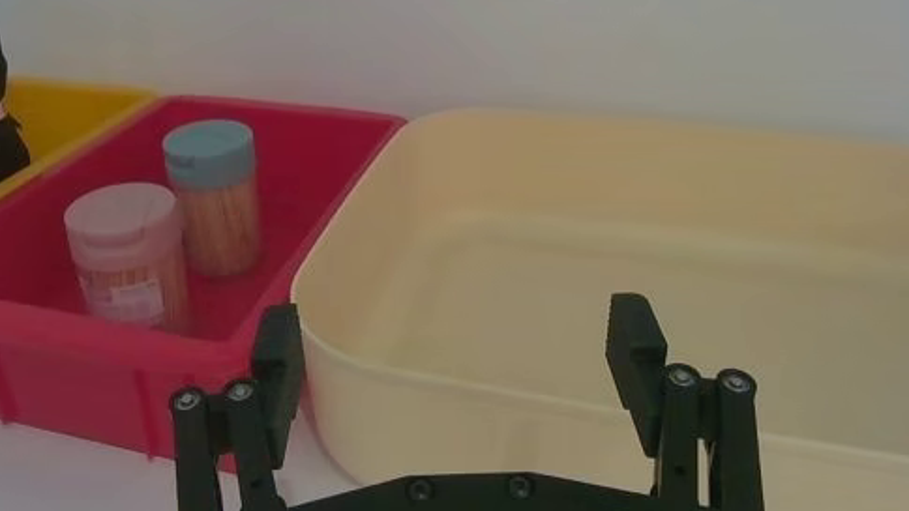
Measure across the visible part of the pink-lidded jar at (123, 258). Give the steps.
Physical span ≈ 4.7 cm
Endpoints: (74, 262), (183, 255)
Span in the image = √((183 − 74)² + (262 − 255)²) = 109 px
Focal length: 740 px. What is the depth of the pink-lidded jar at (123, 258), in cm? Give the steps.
Distance from the camera = focal length × physical span / span in the image = 740 × 4.7 / 109 = 31.9 cm
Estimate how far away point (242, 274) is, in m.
0.433
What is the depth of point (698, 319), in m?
0.402
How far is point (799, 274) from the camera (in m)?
0.437
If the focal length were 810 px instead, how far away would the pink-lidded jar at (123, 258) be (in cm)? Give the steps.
Distance from the camera = focal length × physical span / span in the image = 810 × 4.7 / 109 = 34.9 cm
